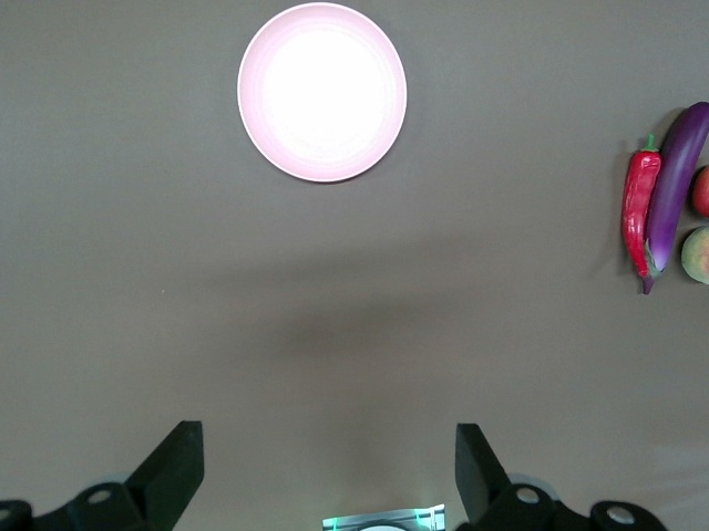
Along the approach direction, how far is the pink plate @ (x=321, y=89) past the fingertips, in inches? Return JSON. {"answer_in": 14.6}
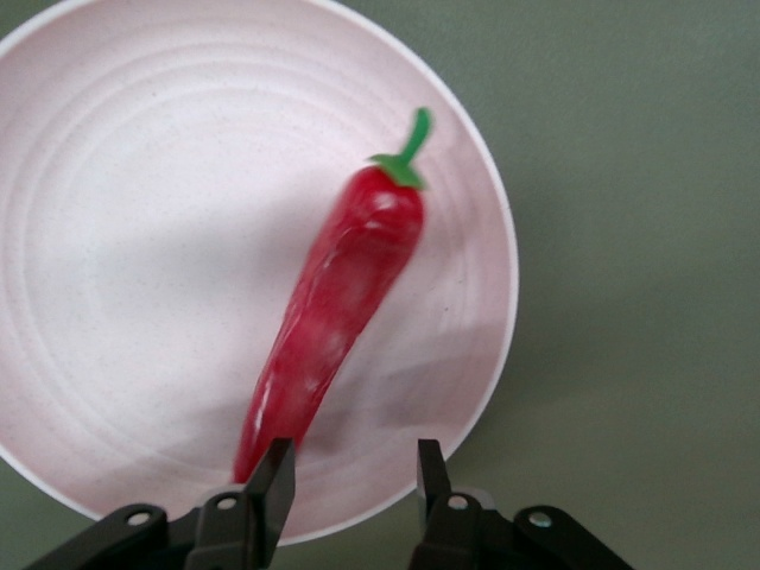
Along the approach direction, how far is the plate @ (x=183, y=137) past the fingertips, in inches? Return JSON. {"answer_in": 0.2}
